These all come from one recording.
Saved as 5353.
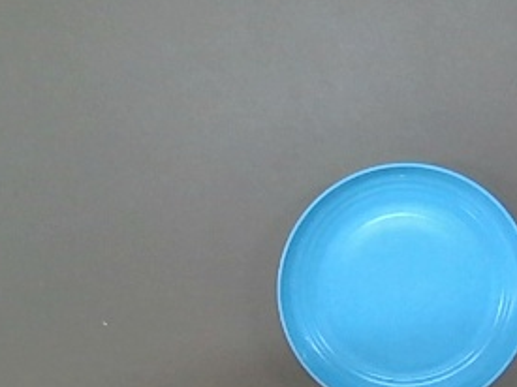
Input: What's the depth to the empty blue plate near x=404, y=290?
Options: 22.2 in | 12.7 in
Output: 22.2 in
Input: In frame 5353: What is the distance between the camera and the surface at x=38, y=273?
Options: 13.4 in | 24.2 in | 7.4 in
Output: 24.2 in
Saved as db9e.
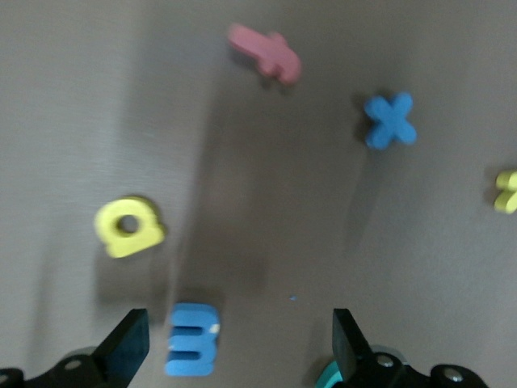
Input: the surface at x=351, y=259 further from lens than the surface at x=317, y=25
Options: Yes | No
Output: Yes
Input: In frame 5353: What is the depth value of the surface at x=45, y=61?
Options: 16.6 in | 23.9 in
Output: 23.9 in
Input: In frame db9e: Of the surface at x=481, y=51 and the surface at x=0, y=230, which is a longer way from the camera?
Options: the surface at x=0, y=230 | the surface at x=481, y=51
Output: the surface at x=481, y=51
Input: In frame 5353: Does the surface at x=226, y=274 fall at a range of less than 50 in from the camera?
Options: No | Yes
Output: Yes
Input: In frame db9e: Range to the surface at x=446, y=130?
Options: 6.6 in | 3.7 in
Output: 6.6 in
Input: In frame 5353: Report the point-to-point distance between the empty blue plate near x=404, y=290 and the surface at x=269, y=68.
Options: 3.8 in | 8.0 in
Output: 8.0 in
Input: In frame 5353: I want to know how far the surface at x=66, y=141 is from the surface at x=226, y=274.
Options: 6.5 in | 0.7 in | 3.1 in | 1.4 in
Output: 6.5 in
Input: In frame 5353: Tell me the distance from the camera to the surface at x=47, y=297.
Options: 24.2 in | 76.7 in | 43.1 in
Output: 24.2 in
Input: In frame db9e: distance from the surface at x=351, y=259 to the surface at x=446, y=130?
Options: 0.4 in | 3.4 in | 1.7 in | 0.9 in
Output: 3.4 in
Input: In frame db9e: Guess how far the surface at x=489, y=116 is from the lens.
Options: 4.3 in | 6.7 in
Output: 6.7 in
